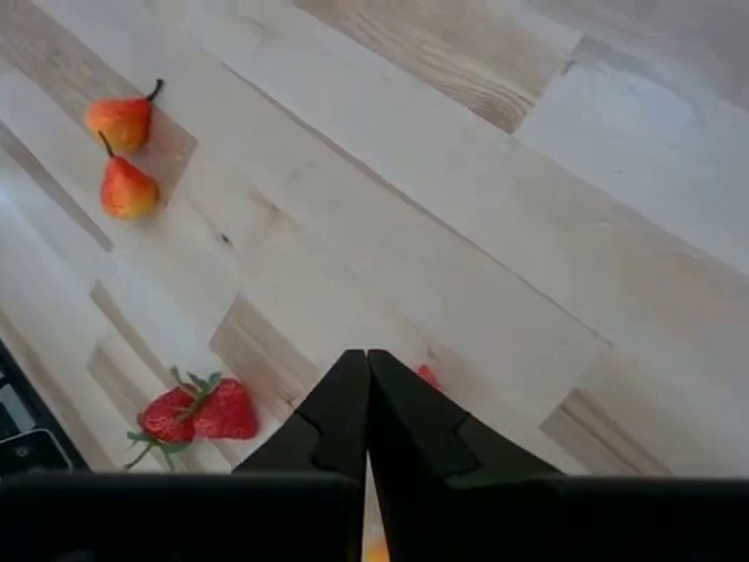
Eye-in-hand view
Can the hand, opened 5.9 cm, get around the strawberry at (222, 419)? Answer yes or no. Yes
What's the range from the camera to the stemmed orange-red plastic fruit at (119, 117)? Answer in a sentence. The camera's distance to the stemmed orange-red plastic fruit at (119, 117) comes out to 29.4 cm.
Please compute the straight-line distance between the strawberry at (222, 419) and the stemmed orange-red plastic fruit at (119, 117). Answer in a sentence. The distance of the strawberry at (222, 419) from the stemmed orange-red plastic fruit at (119, 117) is about 18.2 cm.
